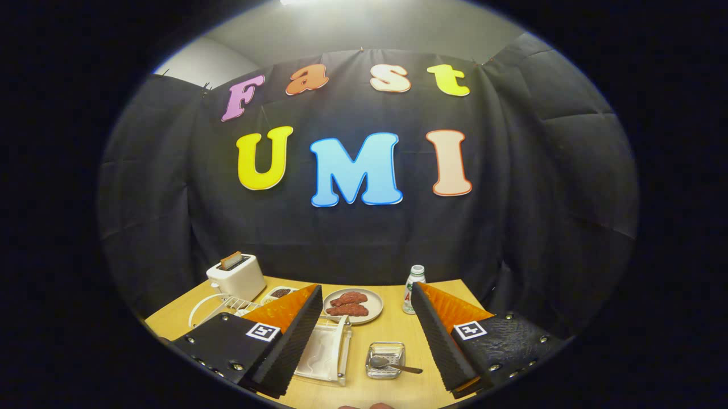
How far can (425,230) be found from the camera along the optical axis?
0.68 meters

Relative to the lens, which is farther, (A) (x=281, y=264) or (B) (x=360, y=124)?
(A) (x=281, y=264)

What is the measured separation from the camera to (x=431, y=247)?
26.93 inches

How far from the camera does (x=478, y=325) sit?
0.06 metres

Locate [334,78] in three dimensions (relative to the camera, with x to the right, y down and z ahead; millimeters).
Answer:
(-154, -684, 610)

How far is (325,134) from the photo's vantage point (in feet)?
2.12

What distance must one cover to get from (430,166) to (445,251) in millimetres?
384

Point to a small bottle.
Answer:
[416, 278]

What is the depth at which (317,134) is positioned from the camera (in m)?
0.65

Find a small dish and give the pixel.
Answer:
(278, 293)

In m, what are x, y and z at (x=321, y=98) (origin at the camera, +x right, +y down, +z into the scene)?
(-0.200, -0.546, 0.626)

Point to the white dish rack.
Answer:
[324,349]

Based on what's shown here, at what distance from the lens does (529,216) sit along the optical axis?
0.55 m

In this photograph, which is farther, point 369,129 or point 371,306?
point 369,129

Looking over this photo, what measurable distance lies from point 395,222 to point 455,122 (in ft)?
1.73

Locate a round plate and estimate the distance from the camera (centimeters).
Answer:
[375, 306], 53.6 centimeters

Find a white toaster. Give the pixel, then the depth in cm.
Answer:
[236,276], 46.2 cm

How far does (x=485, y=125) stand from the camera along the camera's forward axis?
0.61m

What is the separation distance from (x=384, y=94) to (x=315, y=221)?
0.66 m

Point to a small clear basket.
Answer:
(386, 359)

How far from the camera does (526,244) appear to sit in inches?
21.68

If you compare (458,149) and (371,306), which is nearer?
(371,306)

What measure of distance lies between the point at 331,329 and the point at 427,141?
2.541ft
